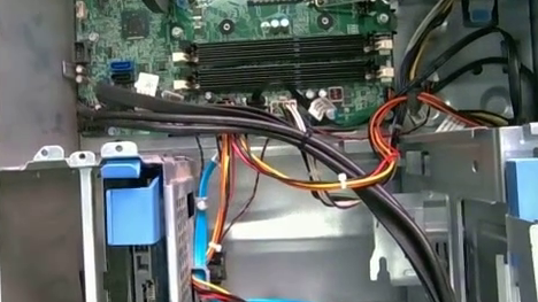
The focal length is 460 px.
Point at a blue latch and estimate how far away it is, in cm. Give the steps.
Location: (133, 200)
Endpoints: (129, 158), (136, 245)
Apparent span = sqrt((136 - 129)**2 + (245 - 158)**2) = 87 px
Physical span ~ 4.0 cm
Distance = focal length * physical span / apparent span = 460 * 4.0 / 87 = 21.1 cm
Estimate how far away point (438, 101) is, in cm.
29.6
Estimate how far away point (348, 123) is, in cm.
34.0
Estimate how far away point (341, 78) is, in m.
0.340
